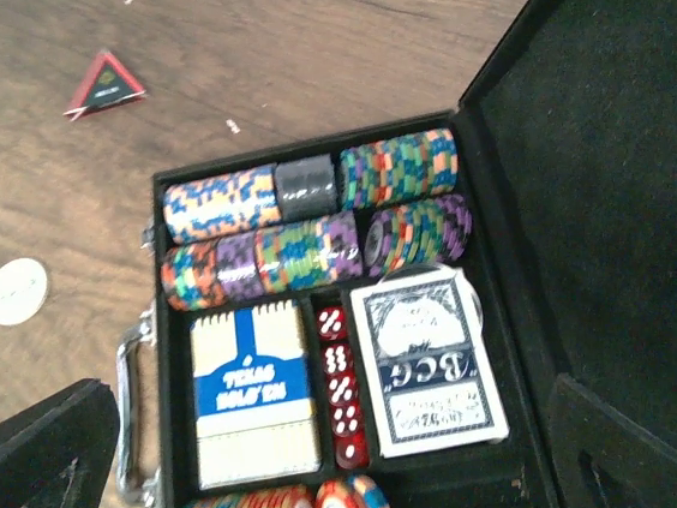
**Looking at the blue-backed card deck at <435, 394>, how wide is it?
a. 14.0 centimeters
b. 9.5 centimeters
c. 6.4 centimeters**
c.

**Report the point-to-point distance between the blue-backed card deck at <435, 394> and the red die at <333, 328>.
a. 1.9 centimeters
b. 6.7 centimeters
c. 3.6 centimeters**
b.

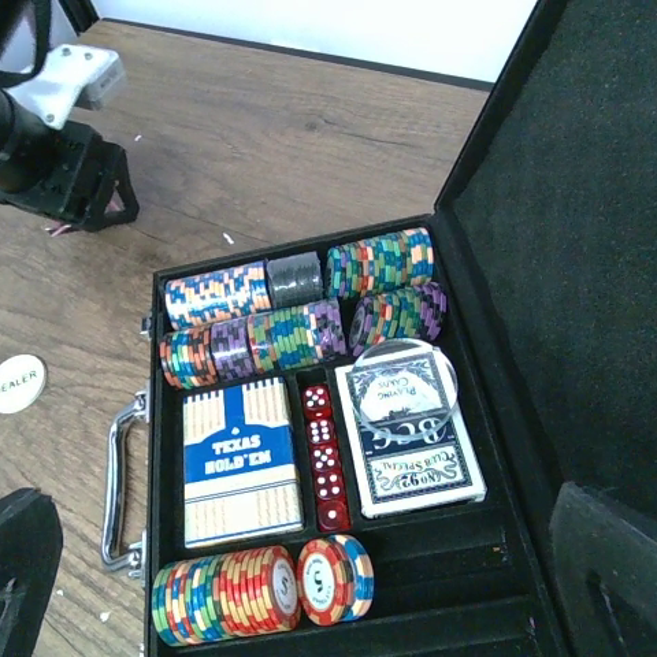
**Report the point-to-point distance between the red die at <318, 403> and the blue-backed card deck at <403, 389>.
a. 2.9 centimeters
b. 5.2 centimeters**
b.

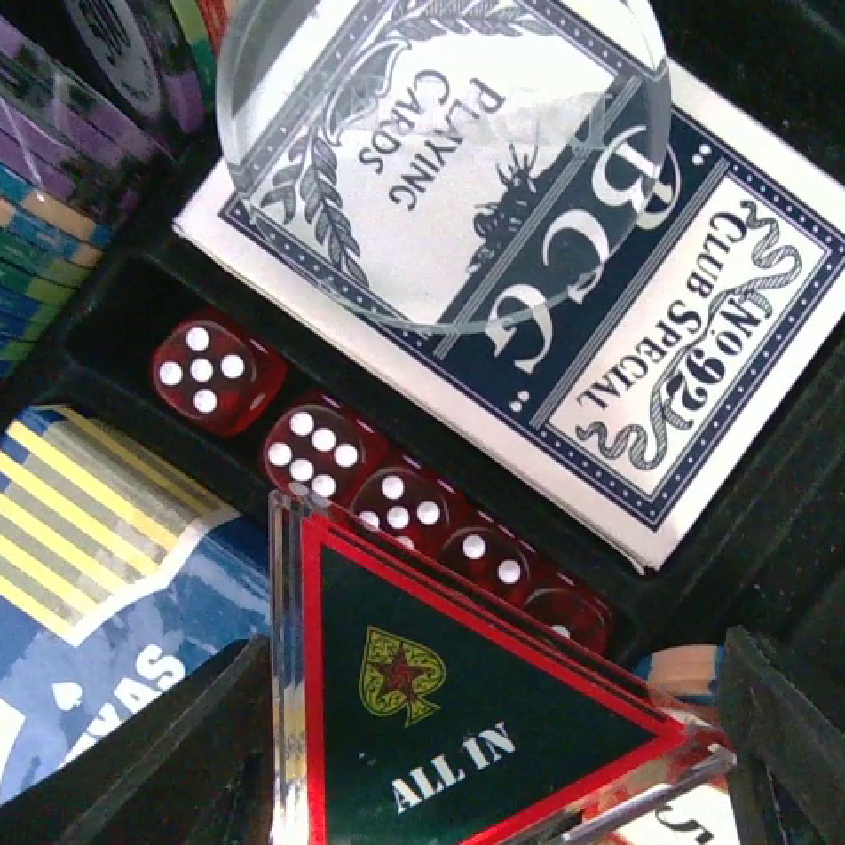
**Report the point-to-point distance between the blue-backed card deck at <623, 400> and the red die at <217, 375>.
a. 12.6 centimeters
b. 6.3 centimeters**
b.

